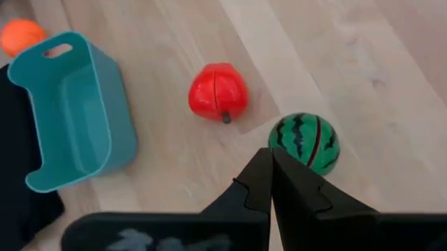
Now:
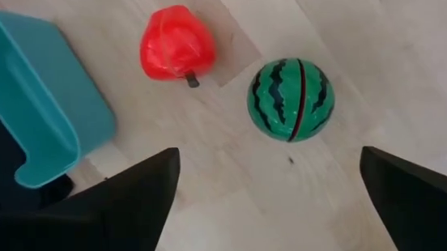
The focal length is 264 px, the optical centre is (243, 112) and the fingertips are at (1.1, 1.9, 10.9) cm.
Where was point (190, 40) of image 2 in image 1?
[232, 87]
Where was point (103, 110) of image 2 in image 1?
[131, 136]
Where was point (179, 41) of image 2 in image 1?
[223, 86]
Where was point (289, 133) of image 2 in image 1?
[305, 164]
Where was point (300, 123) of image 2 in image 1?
[314, 156]
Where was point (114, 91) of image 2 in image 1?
[145, 124]
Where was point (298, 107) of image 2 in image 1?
[314, 144]
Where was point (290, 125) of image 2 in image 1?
[305, 158]
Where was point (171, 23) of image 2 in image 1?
[220, 73]
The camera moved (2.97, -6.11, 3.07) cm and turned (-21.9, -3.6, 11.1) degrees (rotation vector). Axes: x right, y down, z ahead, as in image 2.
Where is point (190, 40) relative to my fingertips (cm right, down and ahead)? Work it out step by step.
Match in image 1: (232, 87)
Lens distortion: small
Corrected for the turn = (232, 87) rotated by (21.9, 3.6, -11.1) degrees = (233, -22)
Parallax in y = -22 - 40 = -62 px
Pixels from centre = -22 - 112 = -134 px
Depth = (focal length * move down - pixels from centre * move ahead) / parallax = (264 * (-6.11) - (-134) * 3.07) / (-62) = (-1613.04 - (-411.38)) / (-62) = -1201.66 / (-62) = 19.4 cm
Right of the camera = (x - centre x) * depth / focal length = (190 - 243) * 19.4 / 264 = -3.9 cm
Down from the camera = (y - centre y) * depth / focal length = (40 - 112) * 19.4 / 264 = -5.3 cm
Offset = (right, down, depth) - fingertips = (-3.9, -5.3, 19.4) - (1.1, 1.9, 10.9) = (-5.0, -7.2, 8.5) cm
Is that point where the fingertips would close? no
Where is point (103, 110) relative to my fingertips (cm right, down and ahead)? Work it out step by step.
Match in image 1: (131, 136)
Lens distortion: small
Corrected for the turn = (131, 136) rotated by (21.9, 3.6, -11.1) degrees = (145, 54)
Parallax in y = 54 - 110 = -56 px
Pixels from centre = 54 - 112 = -58 px
Depth = (focal length * move down - pixels from centre * move ahead) / parallax = (264 * (-6.11) - (-58) * 3.07) / (-56) = (-1613.04 - (-178.06)) / (-56) = -1434.98 / (-56) = 25.6 cm
Right of the camera ≈ -13.8 cm
Down from the camera ≈ -0.2 cm
Offset = (right, down, depth) - fingertips = (-13.8, -0.2, 25.6) - (1.1, 1.9, 10.9) = (-14.9, -2.1, 14.7) cm
Is that point where the fingertips would close? no
